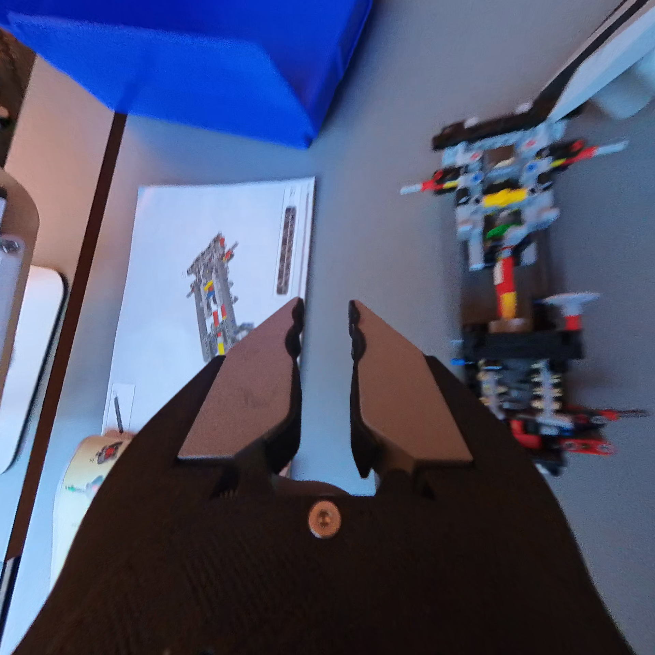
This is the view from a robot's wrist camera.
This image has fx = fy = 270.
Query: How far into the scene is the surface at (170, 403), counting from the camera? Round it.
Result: 0.08 m.
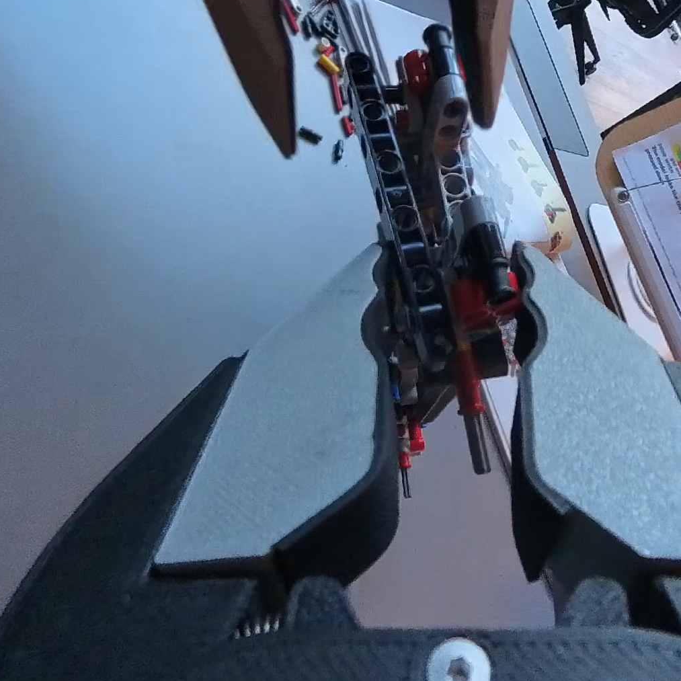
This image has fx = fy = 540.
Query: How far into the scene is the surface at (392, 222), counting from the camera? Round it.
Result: 0.12 m.
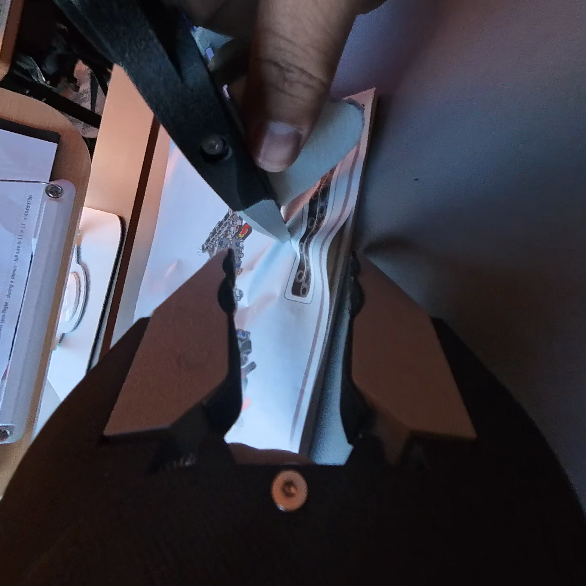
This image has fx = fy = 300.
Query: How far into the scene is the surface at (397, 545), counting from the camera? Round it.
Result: 0.05 m.
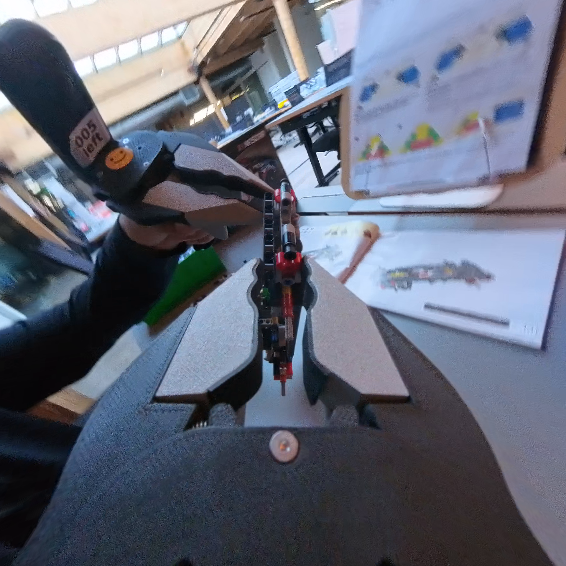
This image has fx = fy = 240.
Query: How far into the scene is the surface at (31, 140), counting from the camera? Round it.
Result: 4.97 m.
